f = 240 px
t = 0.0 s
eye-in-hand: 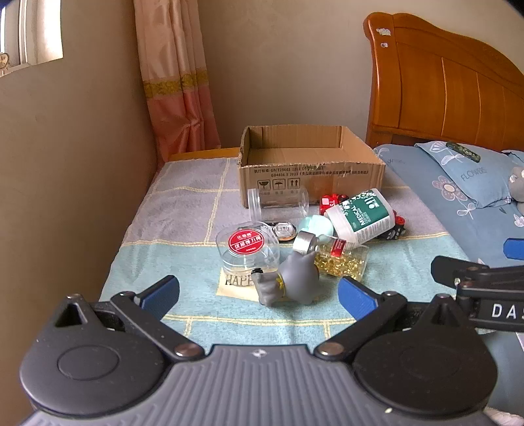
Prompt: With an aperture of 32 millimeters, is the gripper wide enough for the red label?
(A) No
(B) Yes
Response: A

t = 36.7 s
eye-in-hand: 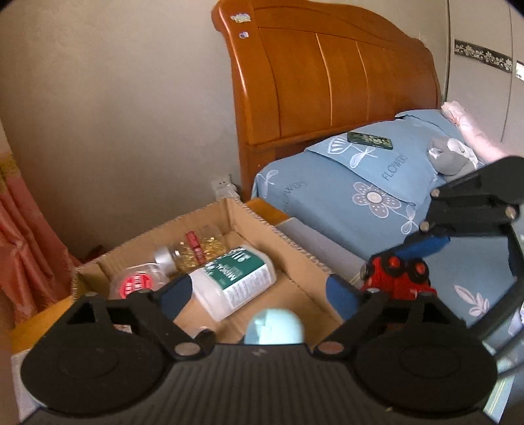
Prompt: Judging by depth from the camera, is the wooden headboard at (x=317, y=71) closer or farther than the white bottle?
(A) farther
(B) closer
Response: A

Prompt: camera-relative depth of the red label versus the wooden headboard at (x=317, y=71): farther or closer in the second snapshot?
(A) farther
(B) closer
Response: B

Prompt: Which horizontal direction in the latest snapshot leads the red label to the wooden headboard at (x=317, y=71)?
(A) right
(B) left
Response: A

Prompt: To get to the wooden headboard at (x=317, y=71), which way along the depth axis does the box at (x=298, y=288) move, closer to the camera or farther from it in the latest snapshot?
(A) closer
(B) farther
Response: B

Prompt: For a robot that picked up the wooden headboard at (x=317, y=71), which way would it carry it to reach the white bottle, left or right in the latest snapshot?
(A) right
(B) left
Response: B

